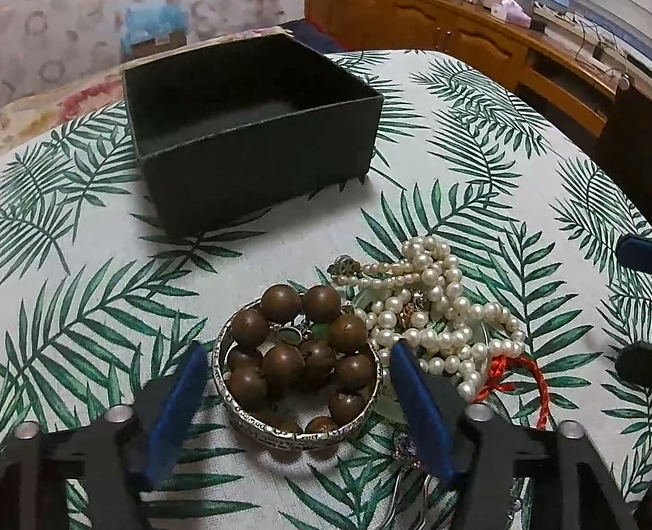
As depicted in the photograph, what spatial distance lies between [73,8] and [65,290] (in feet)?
6.498

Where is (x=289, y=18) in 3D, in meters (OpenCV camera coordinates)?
(-0.208, -1.609, 1.789)

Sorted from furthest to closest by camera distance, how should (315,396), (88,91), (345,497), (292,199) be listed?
(88,91) > (292,199) > (315,396) > (345,497)

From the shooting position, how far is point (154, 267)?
15.8 cm

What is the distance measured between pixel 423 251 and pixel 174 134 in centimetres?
19.3

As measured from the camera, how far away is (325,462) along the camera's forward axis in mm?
116

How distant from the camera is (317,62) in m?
0.201

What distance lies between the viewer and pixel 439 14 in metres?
1.110

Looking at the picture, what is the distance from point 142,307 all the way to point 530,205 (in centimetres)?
25.6

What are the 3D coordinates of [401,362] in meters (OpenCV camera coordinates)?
(0.025, 0.032, 0.107)

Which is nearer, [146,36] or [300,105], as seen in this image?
[300,105]

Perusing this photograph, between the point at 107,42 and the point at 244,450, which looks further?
the point at 107,42

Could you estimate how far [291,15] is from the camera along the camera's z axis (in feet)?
5.860

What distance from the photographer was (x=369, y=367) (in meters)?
0.114

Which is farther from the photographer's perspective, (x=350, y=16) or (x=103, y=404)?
(x=350, y=16)

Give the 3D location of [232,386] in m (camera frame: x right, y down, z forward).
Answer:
(-0.030, 0.039, 0.102)

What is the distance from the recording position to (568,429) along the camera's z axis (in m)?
0.065

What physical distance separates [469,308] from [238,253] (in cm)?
11.5

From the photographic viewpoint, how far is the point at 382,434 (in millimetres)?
124

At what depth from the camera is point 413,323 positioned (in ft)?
0.471

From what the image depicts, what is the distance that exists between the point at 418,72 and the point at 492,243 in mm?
246

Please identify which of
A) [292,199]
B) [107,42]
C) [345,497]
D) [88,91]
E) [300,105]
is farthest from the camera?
[107,42]

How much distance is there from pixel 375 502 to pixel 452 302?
0.092 metres
